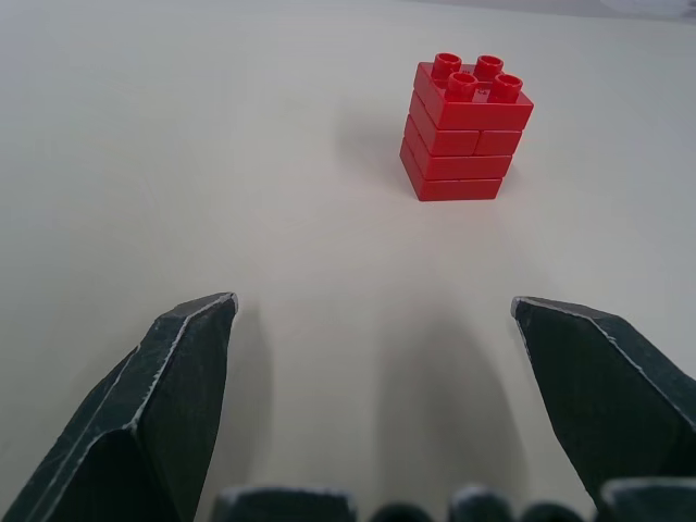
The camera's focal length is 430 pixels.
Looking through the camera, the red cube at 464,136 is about 146 mm away.
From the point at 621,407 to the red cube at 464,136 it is 103 mm.
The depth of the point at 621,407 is 66 mm.
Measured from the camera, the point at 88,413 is 58 mm away.
